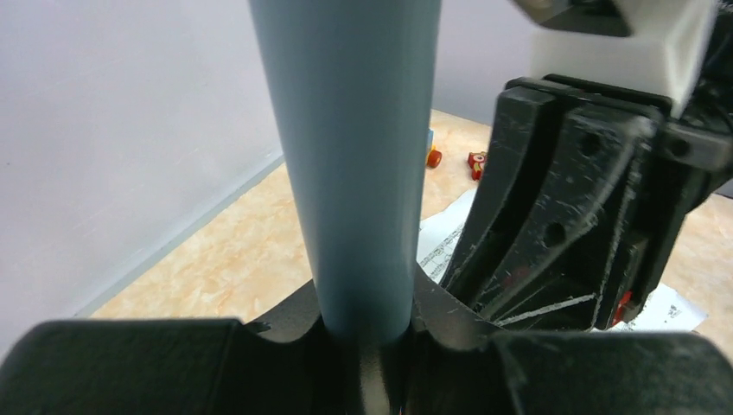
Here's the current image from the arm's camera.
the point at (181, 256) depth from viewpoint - 51 centimeters
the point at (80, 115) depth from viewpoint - 40 centimeters
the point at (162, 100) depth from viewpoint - 47 centimeters
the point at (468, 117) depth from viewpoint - 81 centimeters
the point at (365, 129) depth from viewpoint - 5 centimeters
